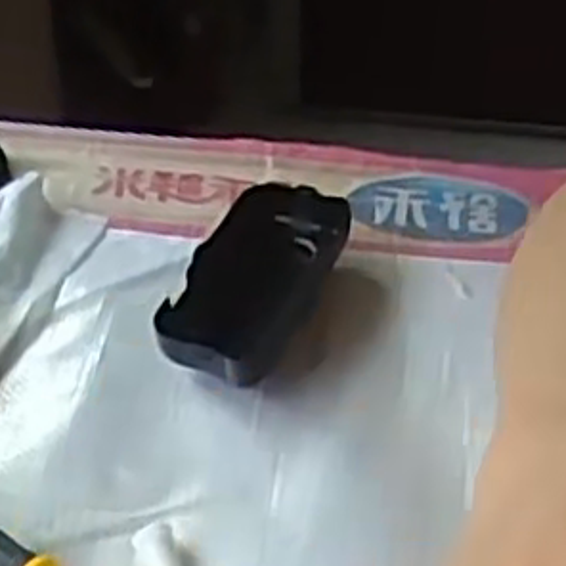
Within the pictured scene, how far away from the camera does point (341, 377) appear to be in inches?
19.83

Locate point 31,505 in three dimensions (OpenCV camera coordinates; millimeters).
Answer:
(-93, 82, 439)

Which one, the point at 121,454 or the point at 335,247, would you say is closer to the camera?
the point at 121,454

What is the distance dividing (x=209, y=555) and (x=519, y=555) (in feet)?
0.74

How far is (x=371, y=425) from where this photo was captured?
480 millimetres

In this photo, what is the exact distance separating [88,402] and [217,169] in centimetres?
17.0

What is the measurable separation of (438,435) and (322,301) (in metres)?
0.09

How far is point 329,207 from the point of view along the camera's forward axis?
21.44 inches

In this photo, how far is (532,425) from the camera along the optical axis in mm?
253

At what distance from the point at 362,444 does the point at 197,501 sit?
0.234 ft

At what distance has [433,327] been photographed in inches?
20.72

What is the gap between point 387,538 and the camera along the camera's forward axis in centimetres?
43.9

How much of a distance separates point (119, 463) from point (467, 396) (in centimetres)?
14.3

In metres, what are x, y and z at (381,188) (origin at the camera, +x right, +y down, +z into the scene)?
(0.048, -0.046, 0.597)

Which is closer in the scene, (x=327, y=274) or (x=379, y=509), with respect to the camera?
(x=379, y=509)

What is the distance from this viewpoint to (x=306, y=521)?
44.4 centimetres

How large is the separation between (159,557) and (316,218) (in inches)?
7.56

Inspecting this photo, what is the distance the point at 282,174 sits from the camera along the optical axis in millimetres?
608

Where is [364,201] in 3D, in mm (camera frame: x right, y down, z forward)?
(39, -39, 589)

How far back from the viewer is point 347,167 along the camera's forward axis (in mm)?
612
